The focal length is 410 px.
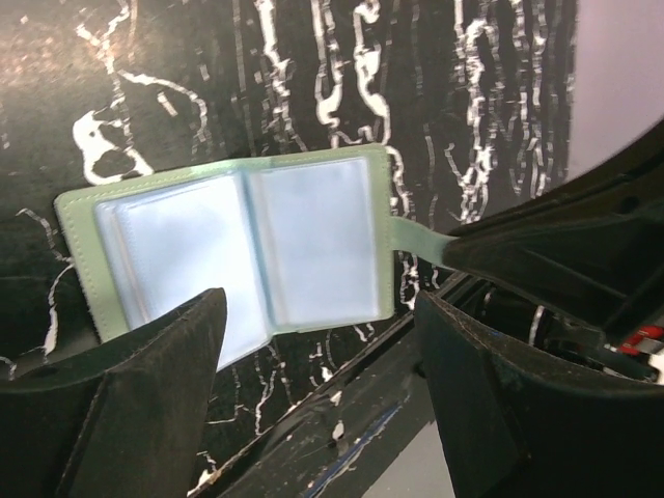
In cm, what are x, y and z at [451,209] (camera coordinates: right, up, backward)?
(11.5, 3.9, -36.6)

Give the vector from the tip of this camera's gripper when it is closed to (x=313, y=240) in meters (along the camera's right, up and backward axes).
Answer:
(-0.004, 0.025, -0.065)

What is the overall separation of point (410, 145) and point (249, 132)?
143 mm

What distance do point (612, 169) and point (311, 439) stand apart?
0.25 metres

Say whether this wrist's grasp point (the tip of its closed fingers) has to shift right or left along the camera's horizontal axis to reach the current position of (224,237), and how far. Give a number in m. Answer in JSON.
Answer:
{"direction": "left", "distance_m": 0.047}

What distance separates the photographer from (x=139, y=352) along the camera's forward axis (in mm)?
87

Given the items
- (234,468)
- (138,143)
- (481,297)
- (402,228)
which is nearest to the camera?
(138,143)

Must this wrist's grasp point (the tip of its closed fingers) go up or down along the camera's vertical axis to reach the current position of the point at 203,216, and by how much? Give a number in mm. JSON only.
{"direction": "up", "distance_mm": 35}

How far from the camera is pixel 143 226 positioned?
175 millimetres

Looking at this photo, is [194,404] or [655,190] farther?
[655,190]

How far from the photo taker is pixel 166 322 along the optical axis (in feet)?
0.35

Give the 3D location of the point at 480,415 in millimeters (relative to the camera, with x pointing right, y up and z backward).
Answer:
(34, -35, -87)

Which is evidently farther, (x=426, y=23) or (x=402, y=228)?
(x=426, y=23)

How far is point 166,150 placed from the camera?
0.18m

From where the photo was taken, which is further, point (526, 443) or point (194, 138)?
point (194, 138)

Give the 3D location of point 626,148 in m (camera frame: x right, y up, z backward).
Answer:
(0.129, 0.044, -0.171)

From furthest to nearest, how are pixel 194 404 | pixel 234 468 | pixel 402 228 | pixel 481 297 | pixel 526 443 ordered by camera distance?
pixel 481 297
pixel 234 468
pixel 402 228
pixel 194 404
pixel 526 443

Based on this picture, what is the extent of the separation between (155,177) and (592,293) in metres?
0.20

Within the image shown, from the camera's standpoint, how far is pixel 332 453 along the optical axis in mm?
316

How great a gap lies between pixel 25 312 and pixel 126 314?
0.04 metres

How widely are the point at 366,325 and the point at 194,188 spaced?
0.18m

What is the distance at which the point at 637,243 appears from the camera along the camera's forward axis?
166mm

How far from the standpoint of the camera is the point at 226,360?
211 millimetres

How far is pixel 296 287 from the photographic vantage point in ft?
0.73

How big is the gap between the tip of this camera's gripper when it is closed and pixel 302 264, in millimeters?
71

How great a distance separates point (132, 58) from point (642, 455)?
0.20m

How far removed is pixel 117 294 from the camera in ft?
0.59
